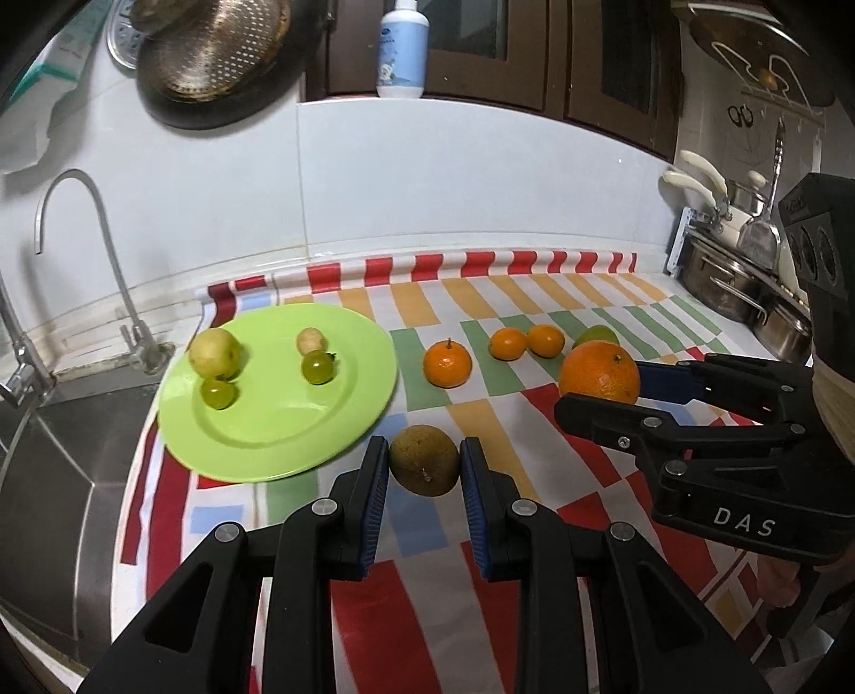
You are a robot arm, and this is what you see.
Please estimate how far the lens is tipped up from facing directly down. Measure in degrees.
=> 53
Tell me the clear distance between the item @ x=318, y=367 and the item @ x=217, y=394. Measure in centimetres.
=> 6.1
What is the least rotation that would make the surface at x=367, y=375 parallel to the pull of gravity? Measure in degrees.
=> 72
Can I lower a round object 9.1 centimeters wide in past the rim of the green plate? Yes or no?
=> Yes
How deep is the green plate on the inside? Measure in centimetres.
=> 1.5
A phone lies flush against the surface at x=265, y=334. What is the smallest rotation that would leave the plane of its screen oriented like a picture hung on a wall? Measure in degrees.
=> 72
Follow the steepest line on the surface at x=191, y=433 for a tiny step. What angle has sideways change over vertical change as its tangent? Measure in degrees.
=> 71
